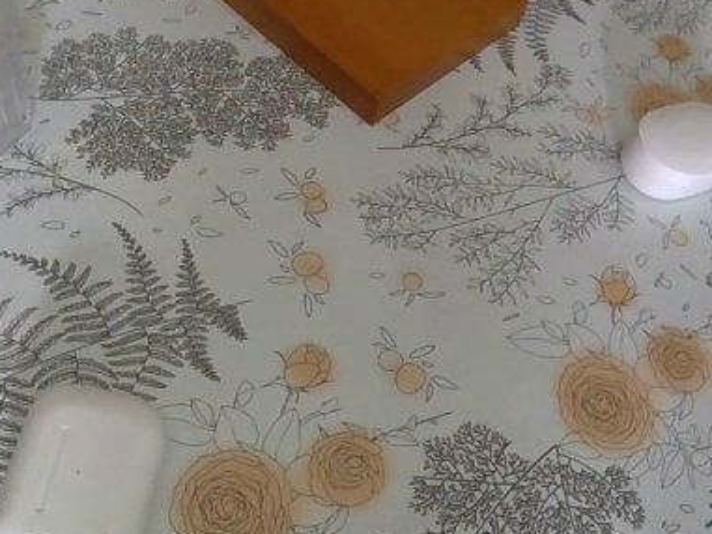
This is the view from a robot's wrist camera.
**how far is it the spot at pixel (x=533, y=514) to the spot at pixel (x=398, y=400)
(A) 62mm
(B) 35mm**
A

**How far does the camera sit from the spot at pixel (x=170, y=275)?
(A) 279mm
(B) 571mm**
A

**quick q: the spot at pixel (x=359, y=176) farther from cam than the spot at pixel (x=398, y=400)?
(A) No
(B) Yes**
B

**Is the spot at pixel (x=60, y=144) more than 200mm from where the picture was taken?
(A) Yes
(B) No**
A

